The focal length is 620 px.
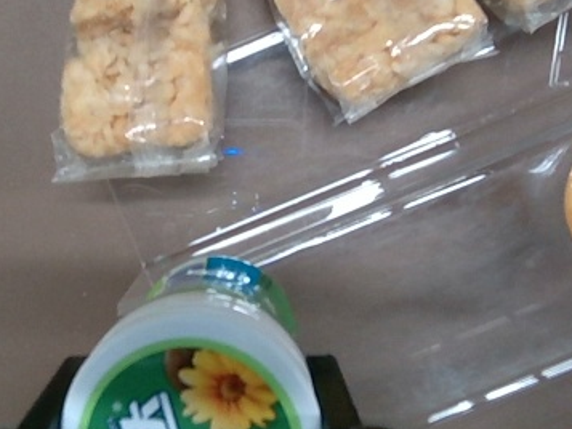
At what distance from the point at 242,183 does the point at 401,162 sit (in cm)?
7.5

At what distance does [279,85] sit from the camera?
28.8cm

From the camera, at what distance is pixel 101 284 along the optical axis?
0.960 feet

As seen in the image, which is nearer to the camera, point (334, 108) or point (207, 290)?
point (207, 290)

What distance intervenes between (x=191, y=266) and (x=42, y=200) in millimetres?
131

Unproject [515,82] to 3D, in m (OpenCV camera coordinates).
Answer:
(0.107, -0.062, 0.291)

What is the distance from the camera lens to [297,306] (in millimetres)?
297

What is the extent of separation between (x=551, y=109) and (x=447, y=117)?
0.159ft

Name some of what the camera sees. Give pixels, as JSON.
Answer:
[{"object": "clear acrylic display stand", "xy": [478, 309]}]

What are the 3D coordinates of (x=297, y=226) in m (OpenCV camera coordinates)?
(0.005, 0.005, 0.294)

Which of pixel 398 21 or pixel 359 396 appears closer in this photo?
pixel 398 21

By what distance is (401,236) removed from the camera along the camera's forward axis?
29.6 centimetres

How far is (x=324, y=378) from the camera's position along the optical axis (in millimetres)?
135

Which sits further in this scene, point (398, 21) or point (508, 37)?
point (508, 37)

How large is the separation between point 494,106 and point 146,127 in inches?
6.42

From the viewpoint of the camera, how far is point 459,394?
0.304 m

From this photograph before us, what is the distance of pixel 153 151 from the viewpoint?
23.3cm

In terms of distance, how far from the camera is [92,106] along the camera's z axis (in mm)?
234
